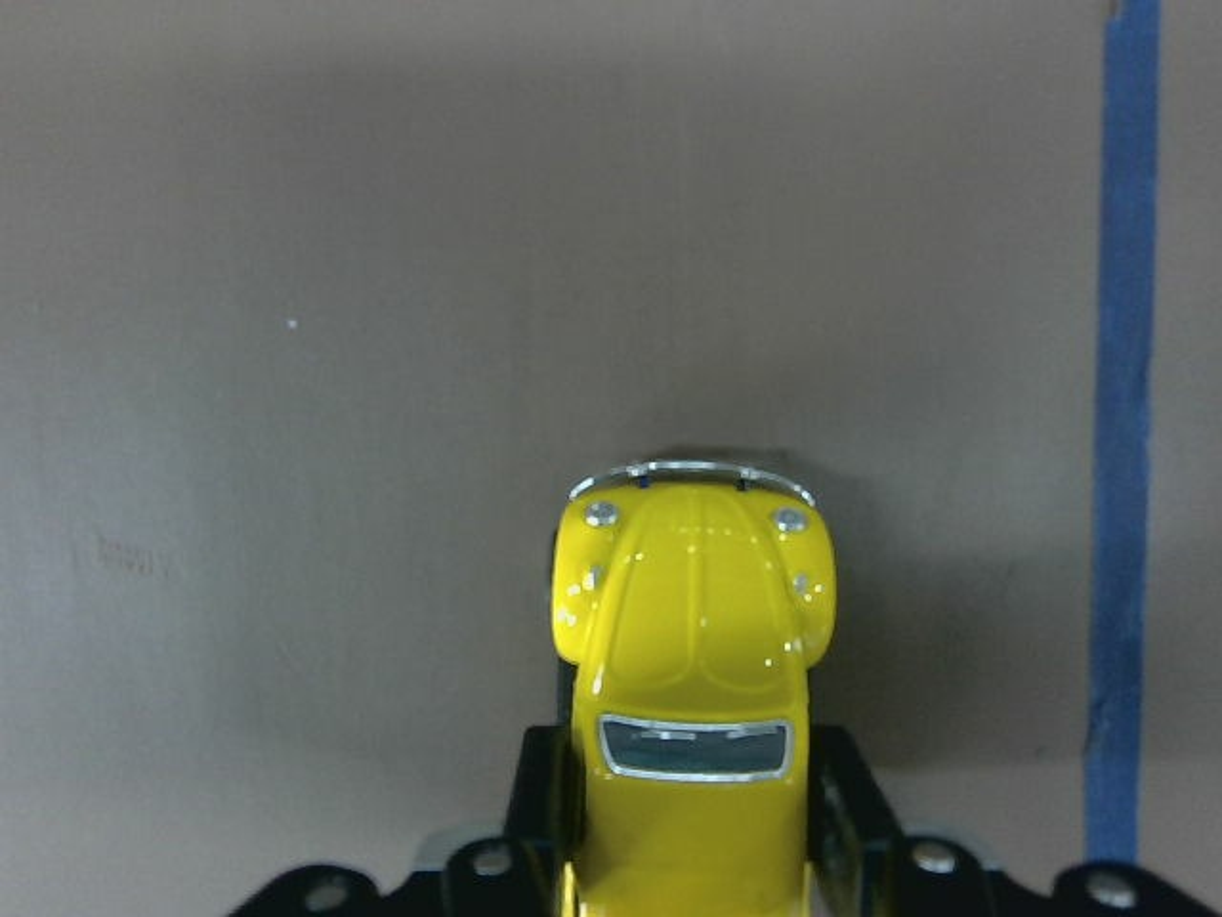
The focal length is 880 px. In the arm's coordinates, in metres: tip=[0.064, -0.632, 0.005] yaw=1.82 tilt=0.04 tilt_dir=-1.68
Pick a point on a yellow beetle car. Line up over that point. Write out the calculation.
Yellow beetle car: at (694, 572)
Spot straight below the gripper: (684, 778)
Error right in the image: about 0.000 m
Error up in the image: about 0.042 m
Image right, in the arm's axes = (cos(yaw), sin(yaw)) = (cos(1.82), sin(1.82)) = (-0.247, 0.969)
Image up, in the arm's axes = (-sin(yaw), cos(yaw)) = (-0.969, -0.247)
Move = error right * image right + error up * image up = 0.000 * (-0.247, 0.969) + 0.042 * (-0.969, -0.247) = (-0.041, -0.010) m
New position = tip + move = (0.064, -0.632) + (-0.041, -0.010) = (0.023, -0.642) m
Length of the move = sqrt((-0.041)^2 + (-0.010)^2) = 0.042 m
Lined up to begin with (within 0.02 m)? 0.042 >= 0.02, so no
